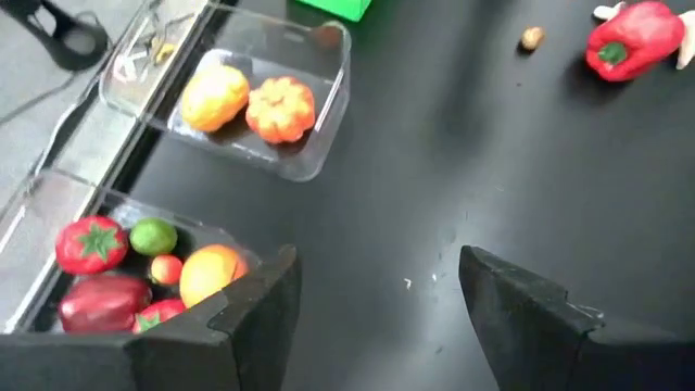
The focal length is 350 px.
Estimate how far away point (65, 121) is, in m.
1.534
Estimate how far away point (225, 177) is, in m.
0.459
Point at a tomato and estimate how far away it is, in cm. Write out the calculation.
Position in the image: (91, 243)
Edge pixels: (88, 216), (94, 272)
Apparent size = √((94 − 88)² + (272 − 216)²) = 56 px
True size ≈ 6.4 cm
Distance = focal length × true size / apparent size = 350 × 6.4 / 56 = 40.0 cm
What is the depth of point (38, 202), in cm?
37.5
